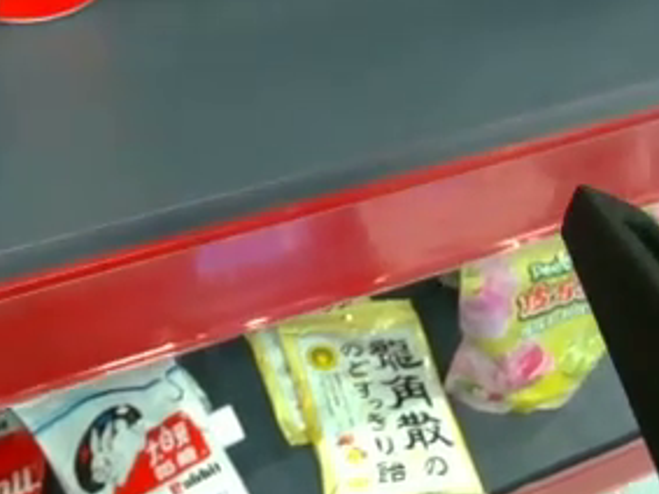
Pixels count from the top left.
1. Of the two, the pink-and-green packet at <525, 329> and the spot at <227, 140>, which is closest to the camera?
The spot at <227, 140>, I think.
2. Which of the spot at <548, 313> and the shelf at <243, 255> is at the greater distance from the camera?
I'd go with the spot at <548, 313>.
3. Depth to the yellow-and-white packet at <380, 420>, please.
It's roughly 637 millimeters from the lens.
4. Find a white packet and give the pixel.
<150, 476>
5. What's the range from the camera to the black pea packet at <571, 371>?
I can't tell, because I don't see any black pea packet.
